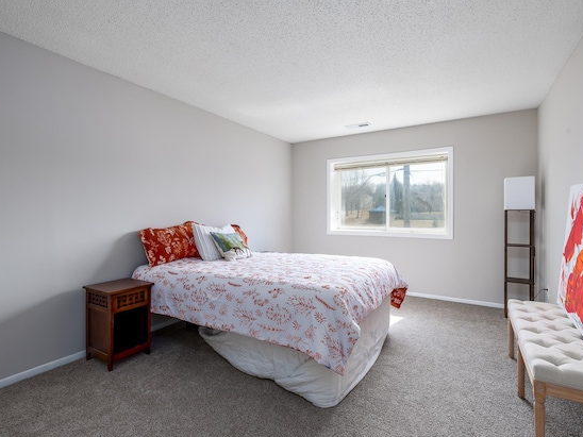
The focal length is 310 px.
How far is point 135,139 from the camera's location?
3.17m

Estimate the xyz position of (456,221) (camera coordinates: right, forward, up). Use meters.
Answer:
(2.28, 4.12, -0.04)

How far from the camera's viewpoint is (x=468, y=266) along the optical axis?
405 centimetres

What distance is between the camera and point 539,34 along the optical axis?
2.13 m

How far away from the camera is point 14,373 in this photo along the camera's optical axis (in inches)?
93.2

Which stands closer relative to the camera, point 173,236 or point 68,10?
point 68,10

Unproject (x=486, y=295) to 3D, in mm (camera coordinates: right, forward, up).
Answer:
(2570, 3925, -1007)

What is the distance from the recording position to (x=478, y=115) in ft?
12.8

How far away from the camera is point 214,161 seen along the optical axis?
4.04 meters

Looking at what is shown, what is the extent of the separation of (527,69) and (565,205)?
1254mm

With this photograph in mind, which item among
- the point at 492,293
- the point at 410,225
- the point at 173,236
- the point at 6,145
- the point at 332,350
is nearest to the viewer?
the point at 332,350

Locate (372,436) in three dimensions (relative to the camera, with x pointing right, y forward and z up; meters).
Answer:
(0.45, 1.68, -1.20)

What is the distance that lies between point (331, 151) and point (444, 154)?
1766 mm

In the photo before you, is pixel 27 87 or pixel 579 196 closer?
pixel 579 196

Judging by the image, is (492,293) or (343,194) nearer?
(492,293)

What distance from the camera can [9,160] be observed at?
2361 millimetres

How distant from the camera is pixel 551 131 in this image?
296cm

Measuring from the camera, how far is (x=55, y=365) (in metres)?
2.58

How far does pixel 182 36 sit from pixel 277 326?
7.25 feet

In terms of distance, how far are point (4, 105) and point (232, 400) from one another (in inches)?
104

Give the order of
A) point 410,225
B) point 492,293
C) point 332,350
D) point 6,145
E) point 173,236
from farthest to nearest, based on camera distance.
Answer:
point 410,225, point 492,293, point 173,236, point 6,145, point 332,350

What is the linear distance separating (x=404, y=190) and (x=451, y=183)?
27.4 inches

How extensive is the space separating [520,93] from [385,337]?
293 cm
